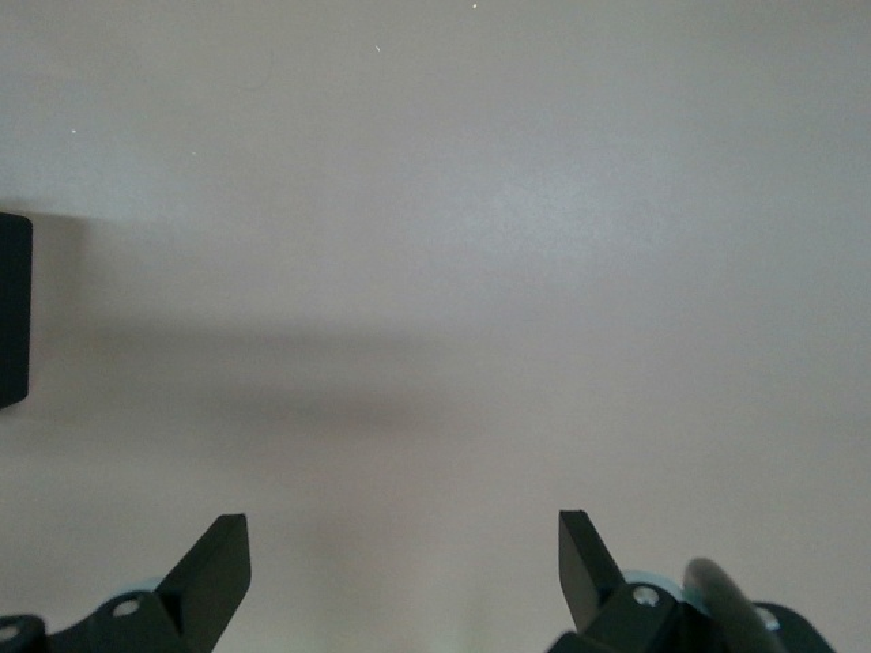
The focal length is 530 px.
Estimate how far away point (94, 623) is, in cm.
10.1
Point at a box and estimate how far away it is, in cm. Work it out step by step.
Pixel: (10, 308)
Opposite edges: (16, 215), (16, 403)
Size in pixels = 403 - 215 = 188 px
Physical size ≈ 22.0 cm
Depth = focal length × physical size / size in pixels = 530 × 22.0 / 188 = 62.0 cm
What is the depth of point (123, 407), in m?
0.640
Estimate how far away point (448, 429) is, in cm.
63.6
